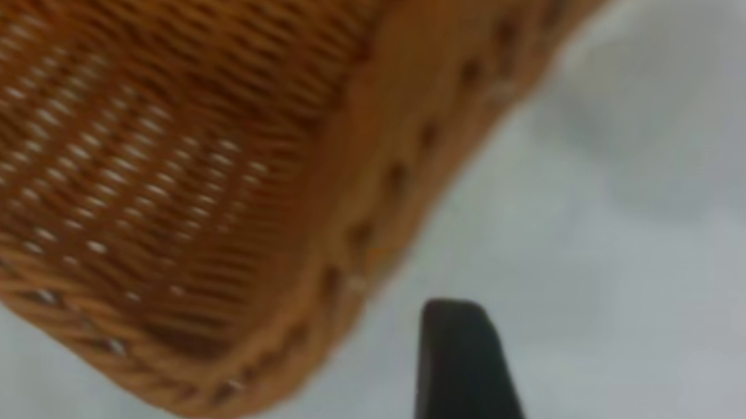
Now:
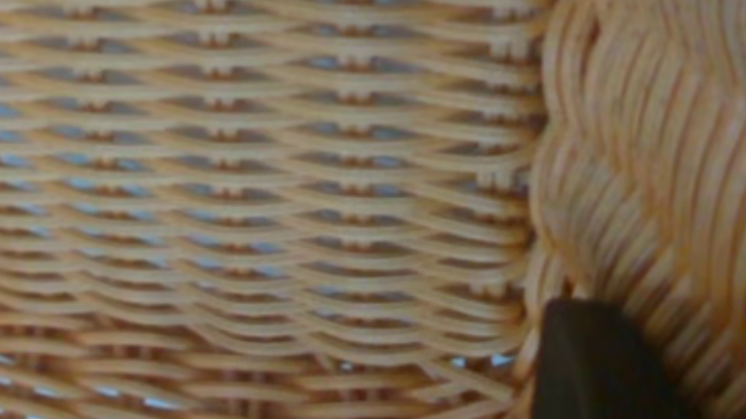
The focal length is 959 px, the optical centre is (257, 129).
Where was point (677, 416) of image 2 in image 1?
on the gripper
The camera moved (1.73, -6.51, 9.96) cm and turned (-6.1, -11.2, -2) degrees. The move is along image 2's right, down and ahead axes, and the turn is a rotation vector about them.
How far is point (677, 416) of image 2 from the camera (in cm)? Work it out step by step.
In image 1: it moves with the camera, so can't triangulate
Depth ~ 9.6 cm
